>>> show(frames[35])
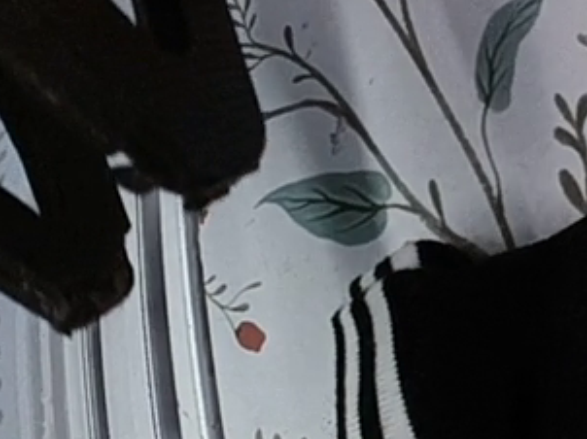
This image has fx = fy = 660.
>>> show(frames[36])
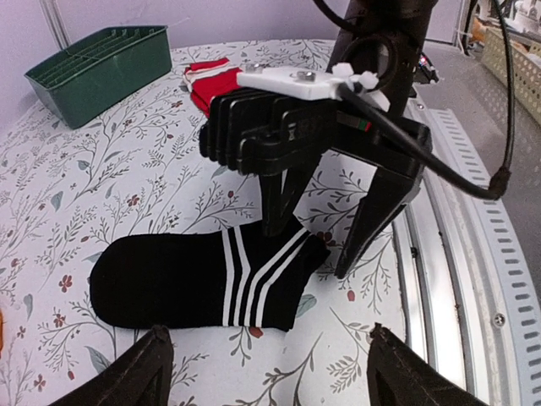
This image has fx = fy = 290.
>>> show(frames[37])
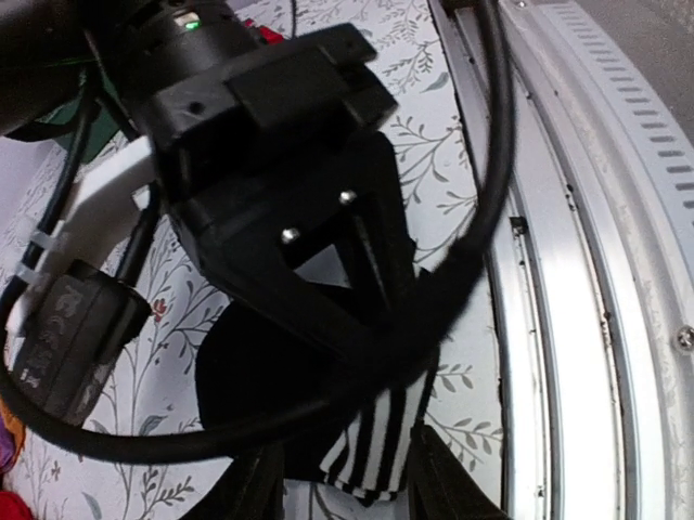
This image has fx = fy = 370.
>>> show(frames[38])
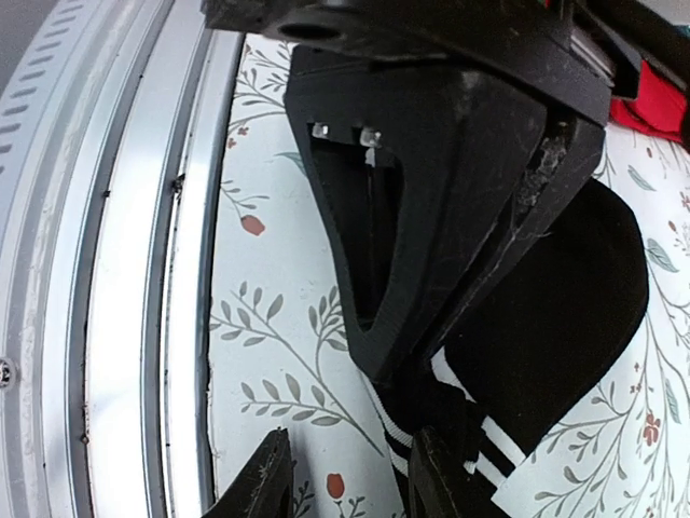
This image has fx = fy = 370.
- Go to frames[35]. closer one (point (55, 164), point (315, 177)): Point (55, 164)
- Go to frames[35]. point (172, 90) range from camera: 0.07 m
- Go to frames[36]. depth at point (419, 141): 0.12 m
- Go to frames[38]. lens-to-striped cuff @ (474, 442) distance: 0.10 m
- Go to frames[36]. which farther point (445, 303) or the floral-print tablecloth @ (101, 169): The floral-print tablecloth @ (101, 169)
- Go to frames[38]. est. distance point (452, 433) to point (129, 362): 0.10 m
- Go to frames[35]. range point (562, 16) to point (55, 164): 0.09 m
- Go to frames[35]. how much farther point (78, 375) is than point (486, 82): 0.06 m
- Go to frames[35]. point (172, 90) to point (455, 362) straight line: 0.05 m
